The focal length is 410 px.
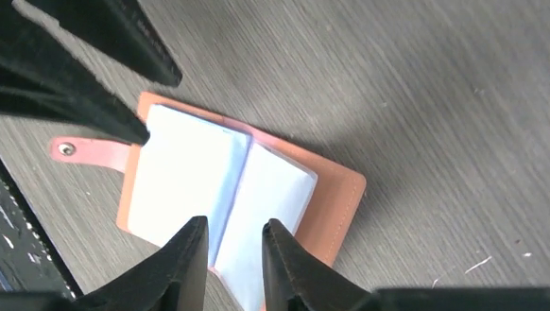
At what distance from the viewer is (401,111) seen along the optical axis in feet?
0.78

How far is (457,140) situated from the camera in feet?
0.76

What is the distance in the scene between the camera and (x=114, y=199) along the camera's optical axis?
0.29 meters

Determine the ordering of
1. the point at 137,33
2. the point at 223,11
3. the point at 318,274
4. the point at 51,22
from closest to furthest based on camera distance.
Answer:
the point at 318,274, the point at 137,33, the point at 223,11, the point at 51,22

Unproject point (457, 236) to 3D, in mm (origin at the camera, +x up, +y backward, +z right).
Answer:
(-46, -239, 103)

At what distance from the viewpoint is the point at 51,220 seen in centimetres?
30.9

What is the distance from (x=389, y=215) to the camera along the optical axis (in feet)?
0.81

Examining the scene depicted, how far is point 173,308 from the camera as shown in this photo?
74 millimetres

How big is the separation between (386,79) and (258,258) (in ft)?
0.41

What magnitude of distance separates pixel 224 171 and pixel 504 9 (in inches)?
6.80

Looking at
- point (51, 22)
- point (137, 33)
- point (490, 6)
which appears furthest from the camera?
point (51, 22)

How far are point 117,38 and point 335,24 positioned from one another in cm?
12.4

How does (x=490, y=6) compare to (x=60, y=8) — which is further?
(x=490, y=6)

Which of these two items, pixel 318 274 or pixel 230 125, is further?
pixel 230 125

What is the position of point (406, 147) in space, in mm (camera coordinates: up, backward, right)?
(4, -238, 74)

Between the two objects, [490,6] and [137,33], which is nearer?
[137,33]

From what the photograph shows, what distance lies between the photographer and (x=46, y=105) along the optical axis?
16.2cm

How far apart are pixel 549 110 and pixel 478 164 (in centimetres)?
4.2

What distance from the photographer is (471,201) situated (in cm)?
23.4

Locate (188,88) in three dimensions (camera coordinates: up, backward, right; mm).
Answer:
(44, -265, -57)

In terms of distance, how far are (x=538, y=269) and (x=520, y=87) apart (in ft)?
0.33

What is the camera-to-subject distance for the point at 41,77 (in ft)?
0.42

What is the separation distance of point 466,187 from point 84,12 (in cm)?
21.0
